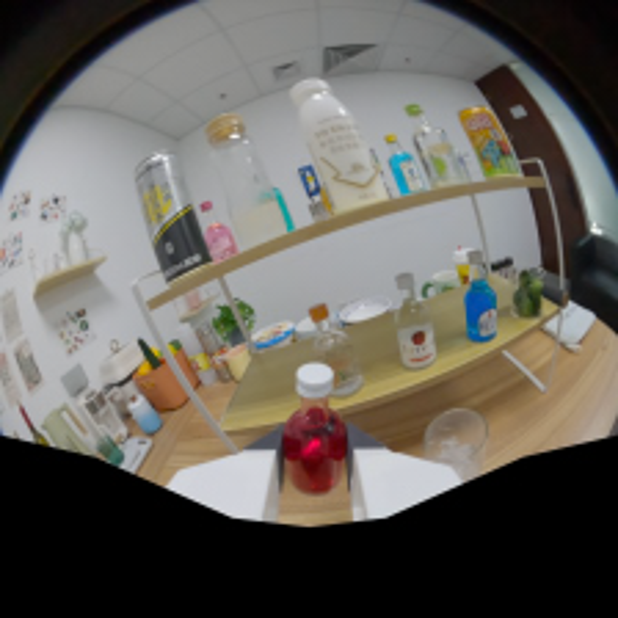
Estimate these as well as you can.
- I need to know which is nearer the camera, the surface at column 368, row 238 or the surface at column 194, row 299.
- The surface at column 194, row 299.
- Estimate how far from the lens the surface at column 122, row 340 is.
- 0.855 m.
- In terms of depth, which comes first from the camera: the surface at column 271, row 211 or the surface at column 440, row 349?
- The surface at column 271, row 211.
- Quick one: depth of the surface at column 282, row 313?
- 2.151 m.
